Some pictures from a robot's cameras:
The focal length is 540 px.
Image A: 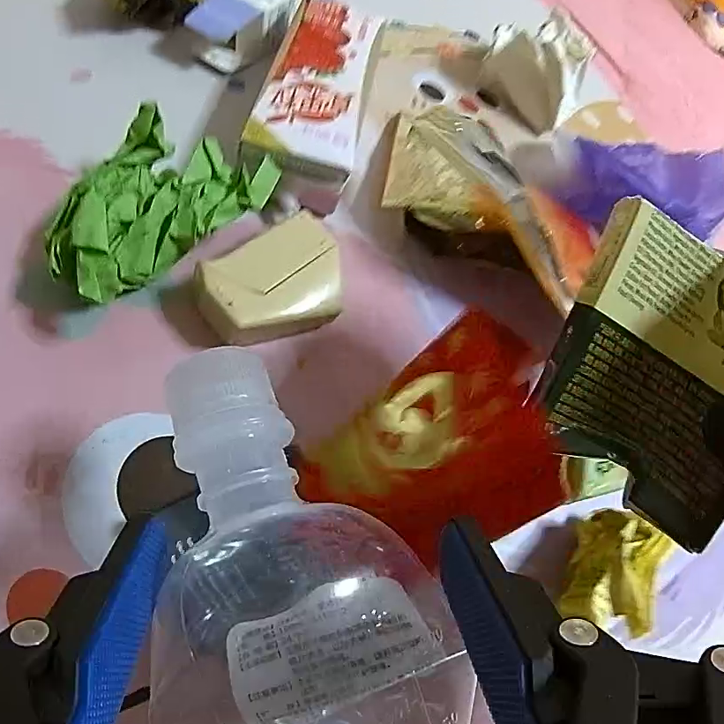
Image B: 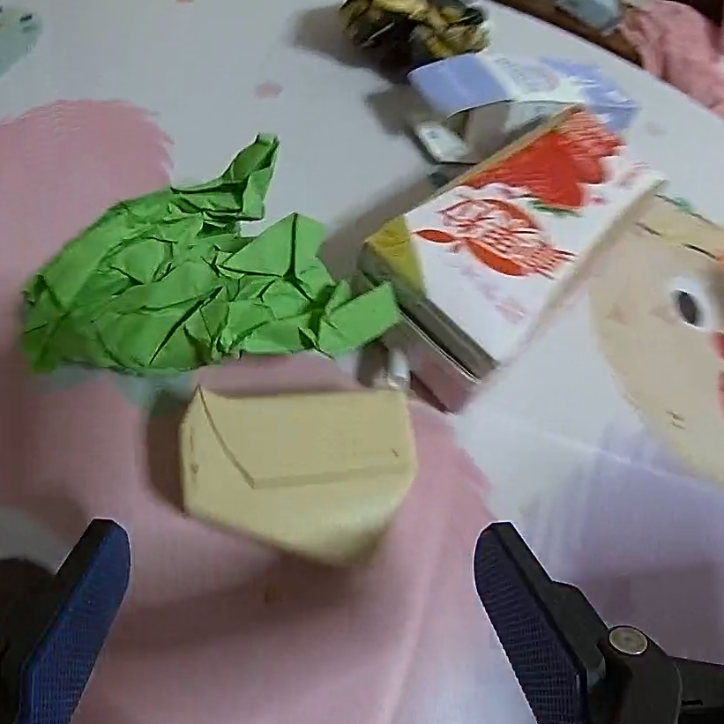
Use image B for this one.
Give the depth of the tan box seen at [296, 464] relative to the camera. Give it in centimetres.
13.4 cm
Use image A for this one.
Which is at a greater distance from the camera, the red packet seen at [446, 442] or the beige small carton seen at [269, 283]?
The beige small carton
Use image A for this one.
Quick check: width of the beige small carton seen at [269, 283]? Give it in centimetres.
4.1 cm
